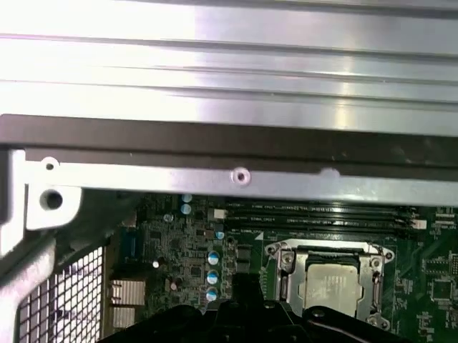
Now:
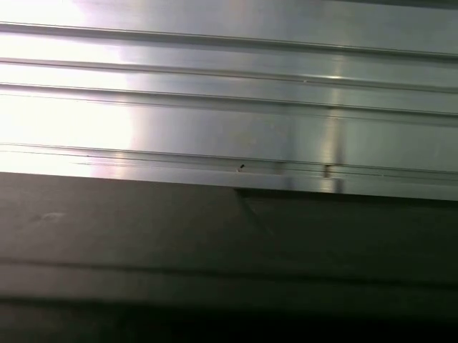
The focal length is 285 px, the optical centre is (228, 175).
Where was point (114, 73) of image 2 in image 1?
[238, 76]
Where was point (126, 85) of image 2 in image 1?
[247, 85]
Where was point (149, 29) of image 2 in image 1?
[270, 43]
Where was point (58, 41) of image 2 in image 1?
[196, 52]
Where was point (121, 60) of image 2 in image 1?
[245, 66]
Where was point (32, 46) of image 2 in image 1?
[177, 56]
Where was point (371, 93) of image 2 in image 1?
[434, 89]
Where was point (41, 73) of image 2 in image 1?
[183, 77]
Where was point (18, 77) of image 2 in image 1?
[166, 80]
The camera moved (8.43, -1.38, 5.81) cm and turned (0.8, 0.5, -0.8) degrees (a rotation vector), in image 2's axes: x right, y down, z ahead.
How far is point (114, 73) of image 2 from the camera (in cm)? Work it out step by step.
Match in image 1: (238, 76)
Lens distortion: small
With the camera's turn undone = (238, 76) rotated by (-0.8, -0.5, 0.8) degrees = (237, 81)
Shift in x = 237 - 114 = 123 px
Pixels from centre = 237 - 228 = 9 px
Depth = (focal length * move right - pixels from centre * move ahead) / shift = (285 * 8.43 - 9 * 5.81) / 123 = (2402.55 - 52.29) / 123 = 2350.26 / 123 = 19.1 cm
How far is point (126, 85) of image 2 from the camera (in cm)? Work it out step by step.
Match in image 1: (247, 85)
Lens distortion: small
With the camera's turn undone = (247, 85) rotated by (-0.8, -0.5, 0.8) degrees = (246, 90)
Shift in x = 246 - 126 = 120 px
Pixels from centre = 246 - 228 = 18 px
Depth = (focal length * move right - pixels from centre * move ahead) / shift = (285 * 8.43 - 18 * 5.81) / 120 = (2402.55 - 104.58) / 120 = 2297.97 / 120 = 19.1 cm
